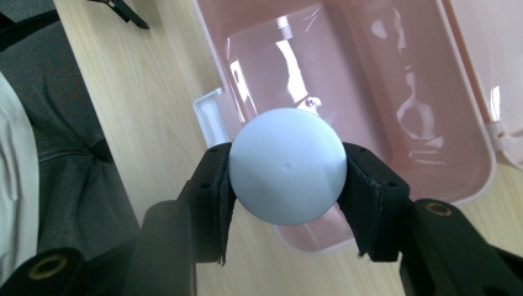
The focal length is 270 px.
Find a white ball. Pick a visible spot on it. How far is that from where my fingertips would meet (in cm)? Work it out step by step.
Where the fingertips would meet: at (282, 163), depth ~ 11.2 cm
White ball: at (288, 157), depth ~ 8.8 cm
Ahead = object depth - fingertip depth = 8.8 - 11.2 = -2.4 cm
Right of the fingertips ~ 0.0 cm
Down from the fingertips ~ -0.3 cm
Total distance = sqrt(ahead**2 + right**2 + down**2) = sqrt((-2.4)**2 + 0.0**2 + (-0.3)**2) = 2.4 cm
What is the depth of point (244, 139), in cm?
9.0
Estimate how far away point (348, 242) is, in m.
0.18
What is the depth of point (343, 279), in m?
0.31
